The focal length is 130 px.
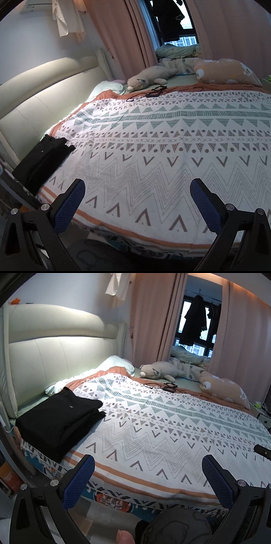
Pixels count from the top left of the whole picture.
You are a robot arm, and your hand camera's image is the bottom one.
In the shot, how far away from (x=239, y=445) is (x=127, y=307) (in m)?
2.132

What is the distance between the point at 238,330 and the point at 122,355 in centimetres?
182.4

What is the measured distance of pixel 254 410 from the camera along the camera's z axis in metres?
1.263

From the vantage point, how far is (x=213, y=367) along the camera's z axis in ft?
4.972

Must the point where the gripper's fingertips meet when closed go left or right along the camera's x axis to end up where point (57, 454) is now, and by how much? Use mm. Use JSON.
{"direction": "left", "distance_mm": 242}

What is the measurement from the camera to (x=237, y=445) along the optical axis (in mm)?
488

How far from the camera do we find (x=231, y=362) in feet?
4.528

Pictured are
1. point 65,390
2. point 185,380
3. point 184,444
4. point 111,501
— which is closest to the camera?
point 111,501

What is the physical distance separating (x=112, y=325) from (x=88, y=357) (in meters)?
0.680

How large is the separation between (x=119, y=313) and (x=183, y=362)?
4.171ft

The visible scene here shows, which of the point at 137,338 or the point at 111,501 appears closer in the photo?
the point at 111,501

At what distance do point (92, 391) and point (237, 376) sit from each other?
1937mm

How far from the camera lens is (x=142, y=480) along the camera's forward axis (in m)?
0.310

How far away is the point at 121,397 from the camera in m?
0.801

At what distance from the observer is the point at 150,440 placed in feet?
1.538

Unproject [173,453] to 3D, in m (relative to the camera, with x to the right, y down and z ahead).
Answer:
(0.134, 0.160, 0.419)

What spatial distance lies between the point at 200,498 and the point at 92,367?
1.270 metres

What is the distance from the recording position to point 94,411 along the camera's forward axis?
0.474m

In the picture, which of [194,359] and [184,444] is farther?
[194,359]

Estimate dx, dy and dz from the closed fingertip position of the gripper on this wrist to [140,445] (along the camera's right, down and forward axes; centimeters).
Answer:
(0.5, 8.5, 30.8)

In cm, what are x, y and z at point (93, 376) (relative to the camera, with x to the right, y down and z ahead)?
(-31.4, -24.3, 89.7)

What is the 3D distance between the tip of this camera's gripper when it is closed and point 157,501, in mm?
267

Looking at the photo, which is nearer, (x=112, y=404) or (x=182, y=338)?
(x=112, y=404)

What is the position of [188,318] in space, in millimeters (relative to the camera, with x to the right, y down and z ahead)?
(792, -1464, 1538)

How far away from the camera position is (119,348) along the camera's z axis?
5.663 ft

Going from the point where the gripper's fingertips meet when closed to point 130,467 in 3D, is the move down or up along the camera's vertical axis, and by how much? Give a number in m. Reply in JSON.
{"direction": "down", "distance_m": 0.126}

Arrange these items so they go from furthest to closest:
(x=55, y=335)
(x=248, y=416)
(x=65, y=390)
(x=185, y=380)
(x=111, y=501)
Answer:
(x=185, y=380) > (x=248, y=416) > (x=55, y=335) > (x=65, y=390) > (x=111, y=501)
